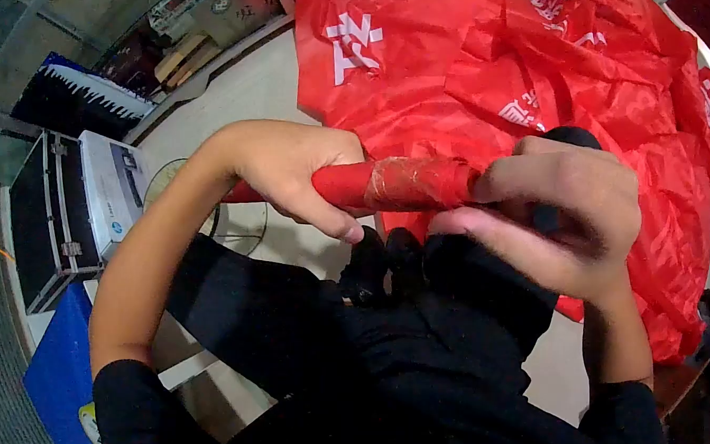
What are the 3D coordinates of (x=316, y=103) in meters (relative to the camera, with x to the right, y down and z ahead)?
(-0.133, -0.404, 1.049)

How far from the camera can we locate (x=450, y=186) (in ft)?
0.440

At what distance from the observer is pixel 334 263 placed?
40.41 inches

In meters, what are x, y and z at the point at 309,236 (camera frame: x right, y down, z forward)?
(-0.132, 0.041, 0.951)

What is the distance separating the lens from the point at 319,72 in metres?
1.087

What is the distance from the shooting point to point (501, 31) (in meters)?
0.818

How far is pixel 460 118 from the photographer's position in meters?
0.877

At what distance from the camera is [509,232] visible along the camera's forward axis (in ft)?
0.441

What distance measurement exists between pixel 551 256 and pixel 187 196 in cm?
23.4

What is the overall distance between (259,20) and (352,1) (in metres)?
0.351

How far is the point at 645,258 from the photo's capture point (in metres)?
0.640

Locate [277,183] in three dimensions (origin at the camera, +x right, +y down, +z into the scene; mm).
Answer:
(-48, -24, 195)

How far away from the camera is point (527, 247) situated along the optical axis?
0.135 meters

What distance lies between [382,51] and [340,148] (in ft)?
3.231

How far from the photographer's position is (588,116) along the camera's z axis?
669mm
